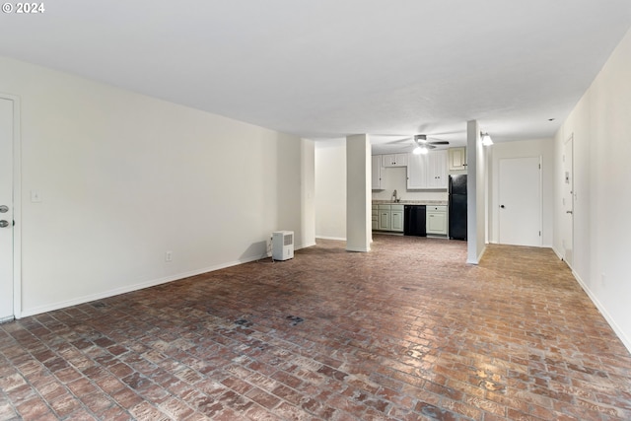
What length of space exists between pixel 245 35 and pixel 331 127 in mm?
3463

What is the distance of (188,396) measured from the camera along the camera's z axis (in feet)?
6.10

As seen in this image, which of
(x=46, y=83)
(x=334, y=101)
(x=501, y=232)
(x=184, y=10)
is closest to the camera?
(x=184, y=10)

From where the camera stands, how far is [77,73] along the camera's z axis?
10.9ft

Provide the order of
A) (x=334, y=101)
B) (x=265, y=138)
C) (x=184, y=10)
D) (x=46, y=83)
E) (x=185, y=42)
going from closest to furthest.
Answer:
(x=184, y=10) < (x=185, y=42) < (x=46, y=83) < (x=334, y=101) < (x=265, y=138)

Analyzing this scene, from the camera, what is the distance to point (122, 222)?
151 inches

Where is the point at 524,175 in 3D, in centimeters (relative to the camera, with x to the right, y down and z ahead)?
(463, -77, 715)

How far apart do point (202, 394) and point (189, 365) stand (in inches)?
15.4

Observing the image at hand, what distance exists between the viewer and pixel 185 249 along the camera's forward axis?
4598mm

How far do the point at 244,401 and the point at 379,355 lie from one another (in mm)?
1004

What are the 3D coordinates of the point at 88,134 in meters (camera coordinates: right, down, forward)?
(-2.49, -0.83, 3.52)

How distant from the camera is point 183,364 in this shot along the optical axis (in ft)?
7.29

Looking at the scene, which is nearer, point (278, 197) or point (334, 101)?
point (334, 101)

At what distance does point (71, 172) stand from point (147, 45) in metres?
1.67

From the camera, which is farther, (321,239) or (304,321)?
(321,239)

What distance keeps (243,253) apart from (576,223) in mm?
4966

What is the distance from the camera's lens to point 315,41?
2604 millimetres

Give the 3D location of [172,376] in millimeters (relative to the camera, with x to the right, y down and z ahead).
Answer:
(-923, 1066, 2072)

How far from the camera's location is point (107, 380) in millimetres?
2027

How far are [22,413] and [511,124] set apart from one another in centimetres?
676

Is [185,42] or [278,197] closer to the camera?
[185,42]

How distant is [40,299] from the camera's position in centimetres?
320

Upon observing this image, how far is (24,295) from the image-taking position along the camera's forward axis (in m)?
3.09
